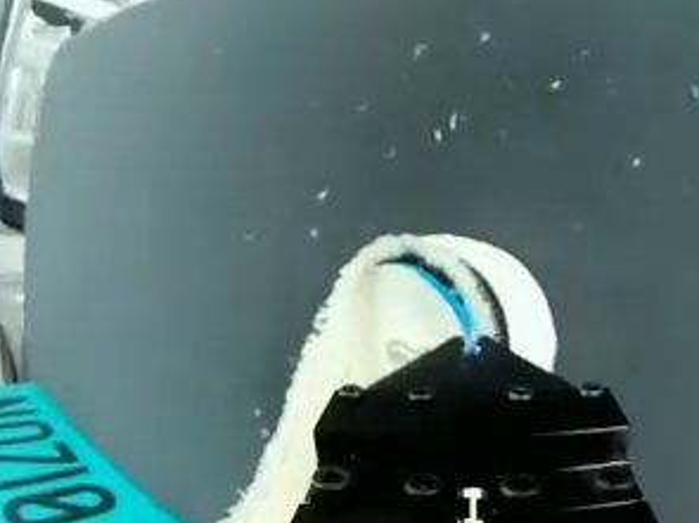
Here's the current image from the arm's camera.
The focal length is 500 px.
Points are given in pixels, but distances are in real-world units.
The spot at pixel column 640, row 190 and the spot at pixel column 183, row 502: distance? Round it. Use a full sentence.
Measured in 3D, the distance from the spot at pixel column 640, row 190 to the spot at pixel column 183, row 502 is 35 centimetres.

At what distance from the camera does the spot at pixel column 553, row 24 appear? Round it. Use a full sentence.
From the viewpoint of this photo, the spot at pixel column 553, row 24 is 17 centimetres away.

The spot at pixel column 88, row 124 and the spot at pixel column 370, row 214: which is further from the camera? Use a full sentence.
Of the spot at pixel column 88, row 124 and the spot at pixel column 370, row 214, the more distant from the viewpoint is the spot at pixel column 88, row 124.

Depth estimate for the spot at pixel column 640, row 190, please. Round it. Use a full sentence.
Measured from the camera, the spot at pixel column 640, row 190 is 15 centimetres away.

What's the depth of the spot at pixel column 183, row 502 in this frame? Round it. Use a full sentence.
The depth of the spot at pixel column 183, row 502 is 33 centimetres.

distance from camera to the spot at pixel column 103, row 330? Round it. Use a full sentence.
Relative to the camera, the spot at pixel column 103, row 330 sits at a depth of 38 centimetres.

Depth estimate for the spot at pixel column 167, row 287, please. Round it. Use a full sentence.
Along the camera's viewing axis, the spot at pixel column 167, row 287 is 32 centimetres out.

